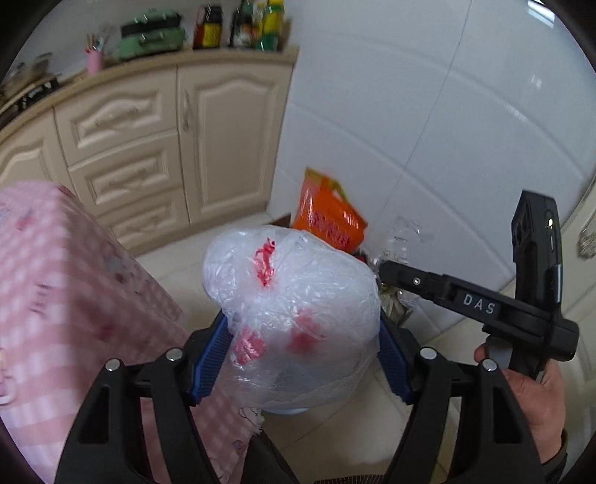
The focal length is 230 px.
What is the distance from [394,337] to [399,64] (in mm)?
613

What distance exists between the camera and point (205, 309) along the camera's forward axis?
808mm

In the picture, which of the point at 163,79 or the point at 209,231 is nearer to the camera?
the point at 163,79

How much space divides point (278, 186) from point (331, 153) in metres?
0.388

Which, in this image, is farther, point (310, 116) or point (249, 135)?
point (249, 135)

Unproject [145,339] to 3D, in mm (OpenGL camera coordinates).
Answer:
(-151, -88, -173)

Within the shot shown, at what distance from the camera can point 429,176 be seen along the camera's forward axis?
47.5 centimetres

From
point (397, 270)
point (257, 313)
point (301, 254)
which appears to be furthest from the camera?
point (397, 270)

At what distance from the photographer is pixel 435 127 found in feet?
1.335

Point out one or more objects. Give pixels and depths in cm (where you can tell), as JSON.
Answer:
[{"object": "orange bag", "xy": [328, 216], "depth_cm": 75.3}, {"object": "crumpled white plastic bag", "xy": [294, 302], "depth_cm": 10.4}, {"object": "pink checked tablecloth", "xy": [75, 290]}, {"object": "white tiled wall", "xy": [428, 112], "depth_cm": 40.1}]

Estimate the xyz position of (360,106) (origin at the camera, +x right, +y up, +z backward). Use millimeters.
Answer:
(169, 403, -540)

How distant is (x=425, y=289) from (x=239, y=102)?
80.4 cm

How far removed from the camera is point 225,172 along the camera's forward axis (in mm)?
857

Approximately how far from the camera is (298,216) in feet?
2.609

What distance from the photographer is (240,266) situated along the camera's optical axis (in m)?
0.113

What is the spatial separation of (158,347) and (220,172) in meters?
0.775

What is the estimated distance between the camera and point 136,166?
58.5 centimetres

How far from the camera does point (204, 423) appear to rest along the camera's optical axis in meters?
0.150
